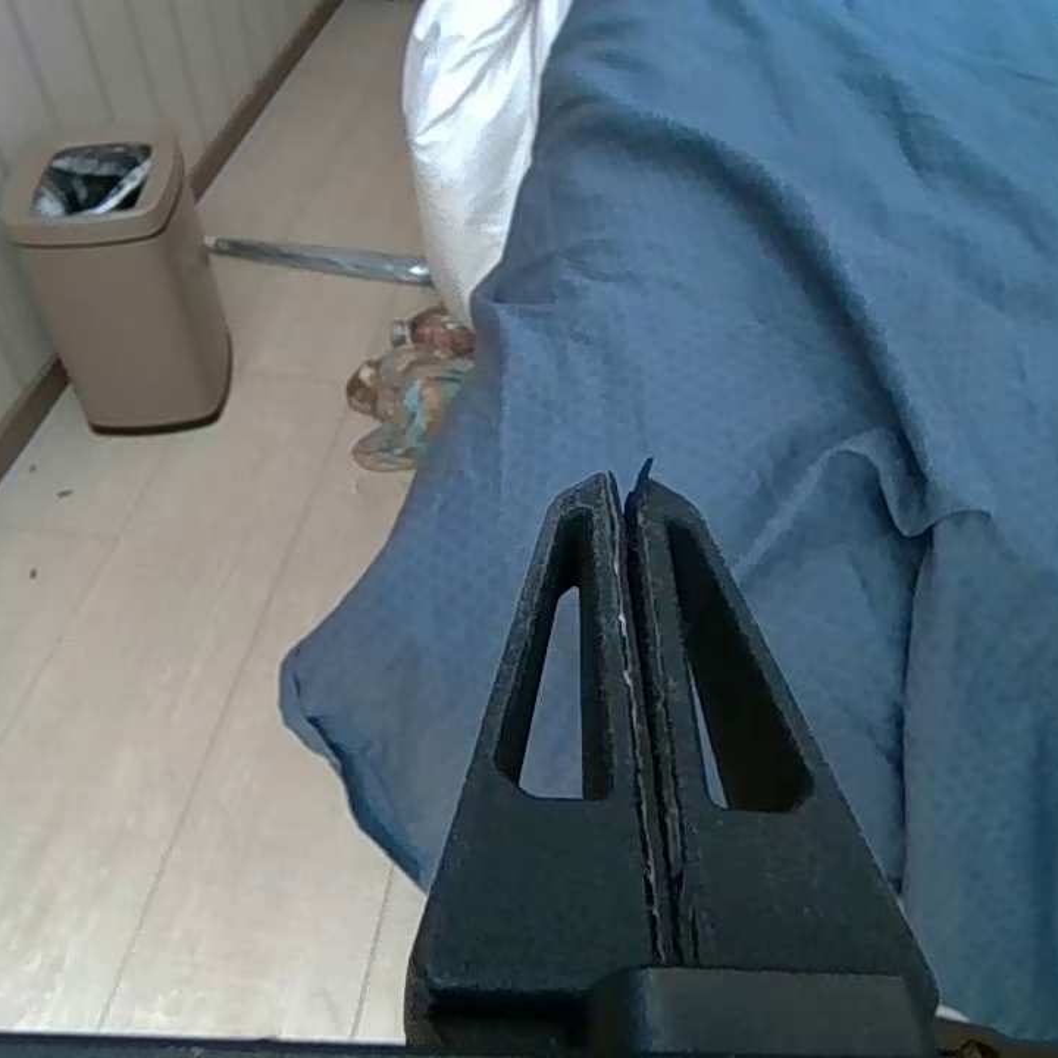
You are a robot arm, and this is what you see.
The span of the tan bin from edge to edge is 19 centimeters.
Judging from the image, the tan bin is about 33 centimeters long.
From the viewpoint of this photo, the tan bin is 100 centimeters away.
